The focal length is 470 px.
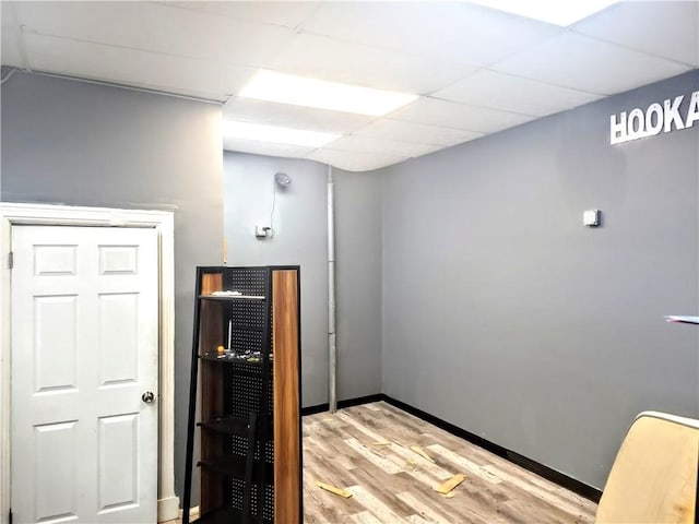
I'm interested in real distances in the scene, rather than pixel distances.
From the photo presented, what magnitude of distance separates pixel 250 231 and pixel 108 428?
2436mm

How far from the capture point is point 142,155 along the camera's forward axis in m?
3.05

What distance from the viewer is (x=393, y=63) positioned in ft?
8.46

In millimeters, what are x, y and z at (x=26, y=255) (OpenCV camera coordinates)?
(-1819, -34, 2652)

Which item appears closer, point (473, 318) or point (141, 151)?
point (141, 151)

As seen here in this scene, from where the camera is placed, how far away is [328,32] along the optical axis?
2.22m

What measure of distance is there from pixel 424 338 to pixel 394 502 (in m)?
1.96

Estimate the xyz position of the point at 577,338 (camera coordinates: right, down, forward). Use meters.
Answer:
(1.64, 0.55, 3.39)

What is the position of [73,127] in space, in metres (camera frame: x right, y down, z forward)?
(-1.67, -0.82, 2.85)

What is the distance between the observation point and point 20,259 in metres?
2.64

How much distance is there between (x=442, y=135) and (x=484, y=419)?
255 cm

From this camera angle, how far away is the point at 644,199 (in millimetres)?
2961

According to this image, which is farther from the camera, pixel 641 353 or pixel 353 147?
pixel 353 147

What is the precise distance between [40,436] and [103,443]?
13.1 inches

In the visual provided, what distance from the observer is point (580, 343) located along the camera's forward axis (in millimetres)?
3365

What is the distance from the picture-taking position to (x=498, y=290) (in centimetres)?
406

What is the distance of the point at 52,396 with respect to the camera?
2.72 metres

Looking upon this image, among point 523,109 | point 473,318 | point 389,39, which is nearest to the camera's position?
point 389,39

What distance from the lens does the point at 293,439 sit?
2.65m

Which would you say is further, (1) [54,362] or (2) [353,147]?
(2) [353,147]

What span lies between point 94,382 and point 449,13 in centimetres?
278

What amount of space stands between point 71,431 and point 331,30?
2.65 m

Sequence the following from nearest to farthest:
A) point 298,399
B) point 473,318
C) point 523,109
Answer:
point 298,399, point 523,109, point 473,318
